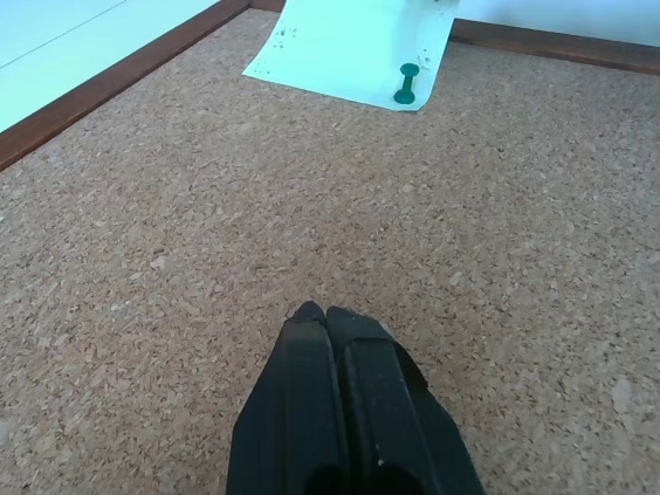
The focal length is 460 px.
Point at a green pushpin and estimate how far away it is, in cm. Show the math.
Location: (407, 86)
Edges: (403, 103), (409, 64)
Size in the image = √((409 - 403)² + (103 - 64)²) = 39 px
Real size ≈ 1.4 cm
Distance from the camera = focal length × real size / size in the image = 460 × 1.4 / 39 = 16.5 cm
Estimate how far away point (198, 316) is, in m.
0.111
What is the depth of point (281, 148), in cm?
15.3
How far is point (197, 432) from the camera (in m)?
0.093
